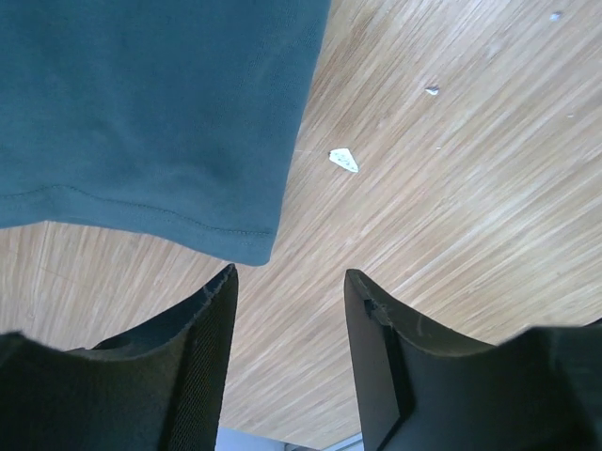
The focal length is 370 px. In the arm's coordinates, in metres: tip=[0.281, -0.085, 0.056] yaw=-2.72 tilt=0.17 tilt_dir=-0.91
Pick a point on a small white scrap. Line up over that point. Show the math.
Small white scrap: pixel (345, 160)
Where the gripper would land: (298, 199)
Error right in the image: about 0.021 m
Error up in the image: about 0.023 m
Image right, in the arm's axes = (cos(yaw), sin(yaw)) = (cos(-2.72), sin(-2.72)) = (-0.912, -0.409)
Image up, in the arm's axes = (-sin(yaw), cos(yaw)) = (0.409, -0.912)
Move = error right * image right + error up * image up = 0.021 * (-0.912, -0.409) + 0.023 * (0.409, -0.912) = (-0.010, -0.030) m
Goal = tip + move = (0.281, -0.085) + (-0.010, -0.030) = (0.271, -0.115) m
Length of the move = sqrt((-0.010)^2 + (-0.030)^2) = 0.032 m
Lined up already (within 0.02 m)? 0.032 >= 0.02, so no
